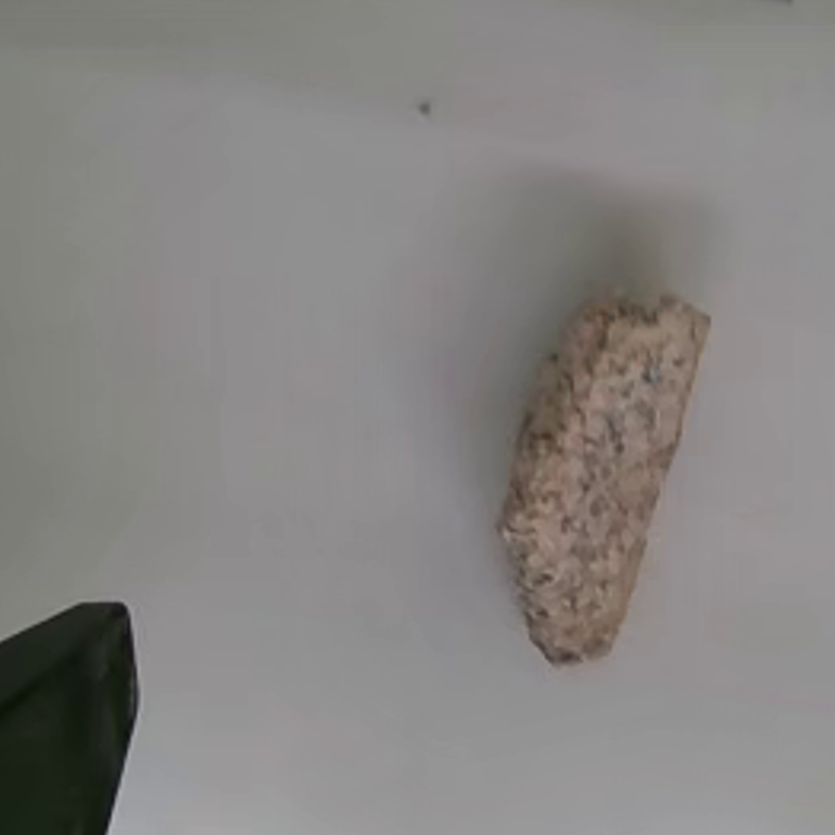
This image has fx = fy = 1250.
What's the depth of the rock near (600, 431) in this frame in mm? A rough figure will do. 202 mm.
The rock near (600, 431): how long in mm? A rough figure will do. 63 mm.
